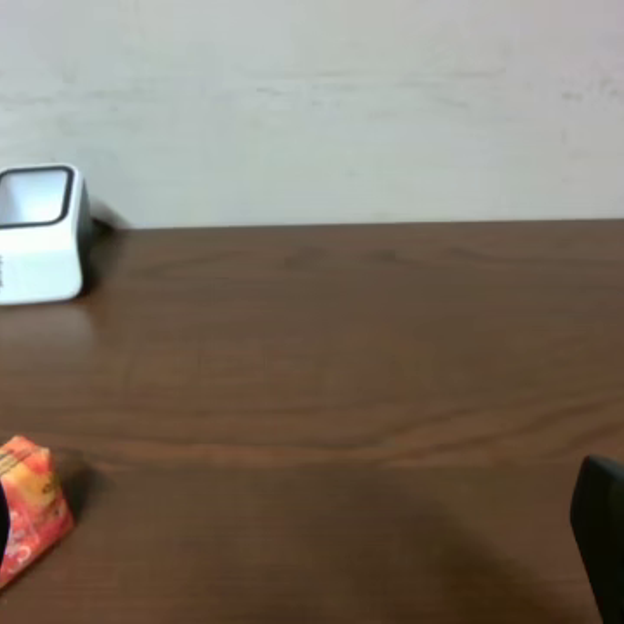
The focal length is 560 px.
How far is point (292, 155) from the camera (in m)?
0.559
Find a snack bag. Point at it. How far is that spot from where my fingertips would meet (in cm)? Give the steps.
Where the fingertips would meet: pixel (278, 515), depth ≈ 9.5 cm
Snack bag: pixel (19, 460), depth ≈ 25.6 cm
Forward = object depth - fingertip depth = 25.6 - 9.5 = 16.1 cm
Right of the fingertips ≈ -11.8 cm
Down from the fingertips ≈ 3.4 cm
Total distance = √(forward² + right² + down²) = √(16.1² + (-11.8)² + 3.4²) = 20.2 cm
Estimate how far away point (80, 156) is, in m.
0.567
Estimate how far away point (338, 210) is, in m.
0.587
